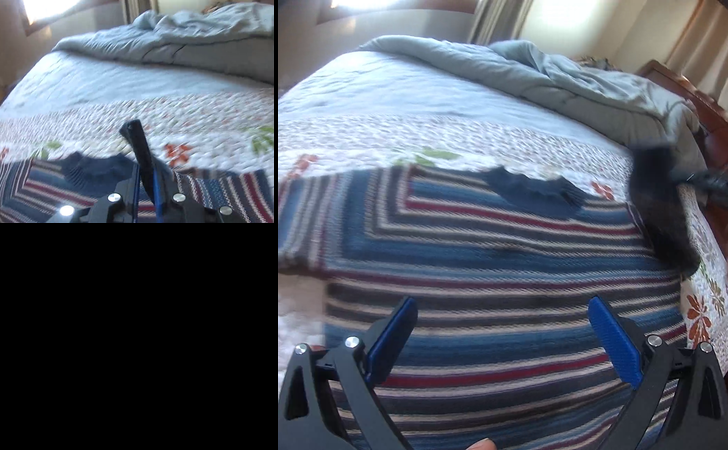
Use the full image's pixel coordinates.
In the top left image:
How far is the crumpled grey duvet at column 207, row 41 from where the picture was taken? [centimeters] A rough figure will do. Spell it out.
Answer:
forty-six centimetres
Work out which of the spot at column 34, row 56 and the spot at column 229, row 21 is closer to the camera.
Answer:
the spot at column 229, row 21
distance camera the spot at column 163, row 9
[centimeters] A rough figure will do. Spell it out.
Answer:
one hundred thirty-three centimetres
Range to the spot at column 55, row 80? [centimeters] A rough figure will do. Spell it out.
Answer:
sixty-nine centimetres
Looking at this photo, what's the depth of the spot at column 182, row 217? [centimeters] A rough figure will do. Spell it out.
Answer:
six centimetres
